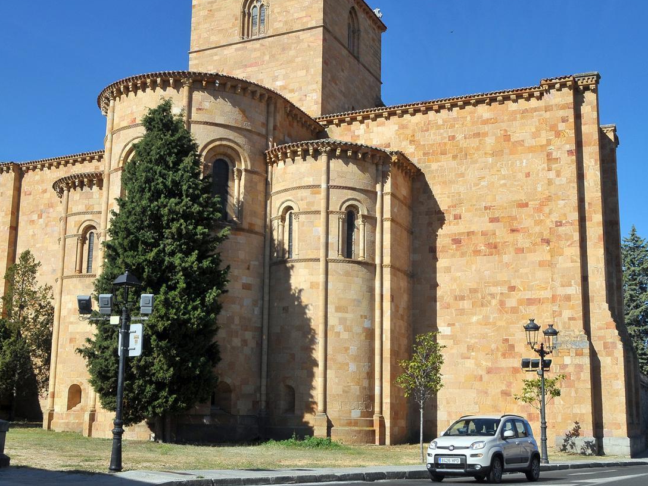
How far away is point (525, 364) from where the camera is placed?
2631 centimetres

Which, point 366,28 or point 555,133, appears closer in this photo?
point 555,133

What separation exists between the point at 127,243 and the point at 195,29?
18452mm

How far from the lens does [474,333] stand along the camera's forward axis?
3131cm

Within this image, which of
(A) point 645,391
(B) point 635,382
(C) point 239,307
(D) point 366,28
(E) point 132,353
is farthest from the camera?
(A) point 645,391

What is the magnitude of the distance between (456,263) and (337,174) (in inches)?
257

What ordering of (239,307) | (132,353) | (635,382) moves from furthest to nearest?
(635,382) > (239,307) > (132,353)

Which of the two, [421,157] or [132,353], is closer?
[132,353]

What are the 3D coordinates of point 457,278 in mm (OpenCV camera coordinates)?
(5570, 1475, 32080)

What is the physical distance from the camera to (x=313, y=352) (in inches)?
1123

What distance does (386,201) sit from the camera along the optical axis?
30761 millimetres

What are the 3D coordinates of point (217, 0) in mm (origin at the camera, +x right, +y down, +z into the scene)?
(-5469, -12456, 39518)

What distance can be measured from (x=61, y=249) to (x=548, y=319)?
20827mm

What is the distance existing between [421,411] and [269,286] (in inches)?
324

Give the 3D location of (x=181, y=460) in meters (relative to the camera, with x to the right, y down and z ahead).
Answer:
(-3.68, 5.62, 19.95)

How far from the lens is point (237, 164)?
1183 inches

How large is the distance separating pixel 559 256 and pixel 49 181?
2633 cm

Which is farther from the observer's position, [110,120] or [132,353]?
[110,120]

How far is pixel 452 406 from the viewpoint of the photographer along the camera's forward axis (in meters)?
31.2

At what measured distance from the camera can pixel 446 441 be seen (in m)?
17.2

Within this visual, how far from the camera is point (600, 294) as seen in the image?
97.6 feet

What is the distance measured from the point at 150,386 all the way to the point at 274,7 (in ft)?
71.1

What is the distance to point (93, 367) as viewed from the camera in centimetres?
2514
